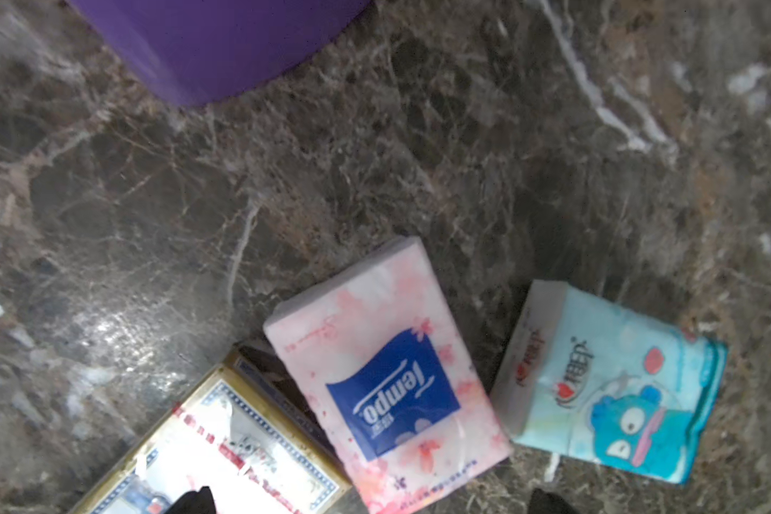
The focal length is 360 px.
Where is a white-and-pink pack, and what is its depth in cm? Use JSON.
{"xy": [365, 337], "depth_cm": 10.3}
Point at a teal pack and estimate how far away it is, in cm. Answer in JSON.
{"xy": [605, 389], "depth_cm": 11.9}
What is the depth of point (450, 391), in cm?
11.0
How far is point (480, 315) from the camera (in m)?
0.139
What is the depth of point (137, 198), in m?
0.115
